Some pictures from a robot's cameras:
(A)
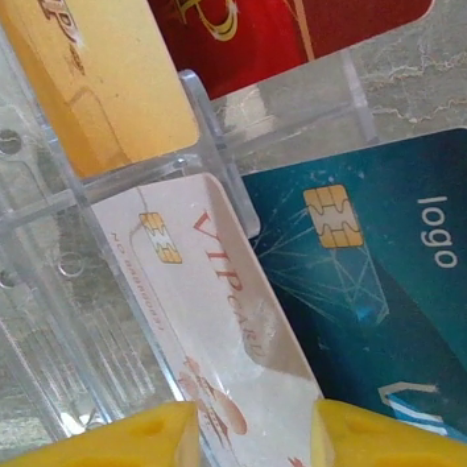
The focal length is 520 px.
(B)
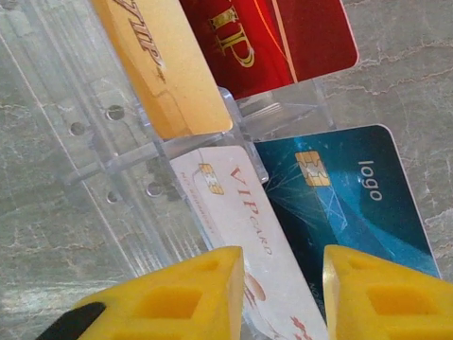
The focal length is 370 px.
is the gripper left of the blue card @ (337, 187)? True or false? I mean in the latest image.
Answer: true
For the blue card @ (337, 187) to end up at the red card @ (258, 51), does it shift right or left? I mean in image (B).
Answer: left
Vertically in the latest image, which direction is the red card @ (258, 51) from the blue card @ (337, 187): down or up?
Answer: up
